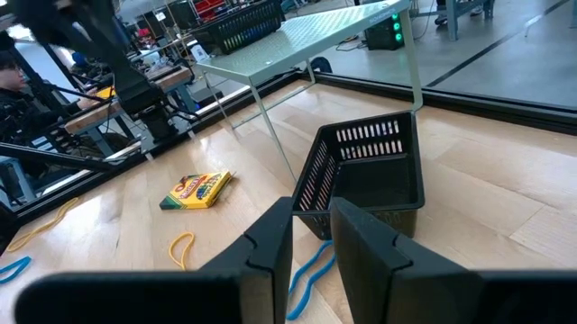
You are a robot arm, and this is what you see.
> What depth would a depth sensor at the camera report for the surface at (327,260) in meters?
0.268 m
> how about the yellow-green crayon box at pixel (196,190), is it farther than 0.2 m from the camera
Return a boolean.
true
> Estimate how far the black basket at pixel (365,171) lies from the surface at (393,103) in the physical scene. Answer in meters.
0.176 m
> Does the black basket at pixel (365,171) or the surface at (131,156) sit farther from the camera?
the surface at (131,156)
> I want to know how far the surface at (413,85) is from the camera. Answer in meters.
0.419 m
